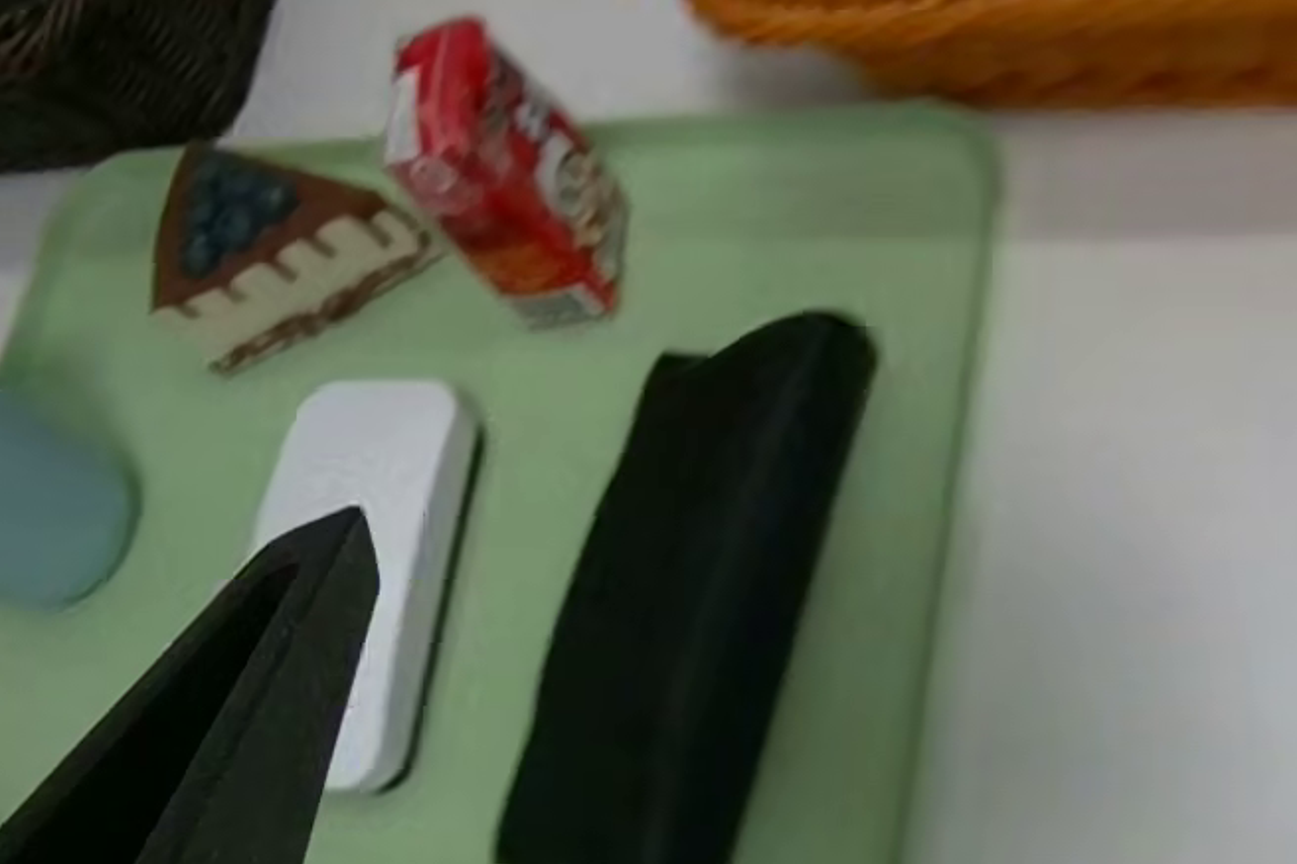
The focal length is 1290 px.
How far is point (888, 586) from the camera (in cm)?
36.0
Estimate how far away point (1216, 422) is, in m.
0.35
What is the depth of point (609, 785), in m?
0.33
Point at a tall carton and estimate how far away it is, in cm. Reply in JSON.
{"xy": [507, 196], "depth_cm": 36.0}
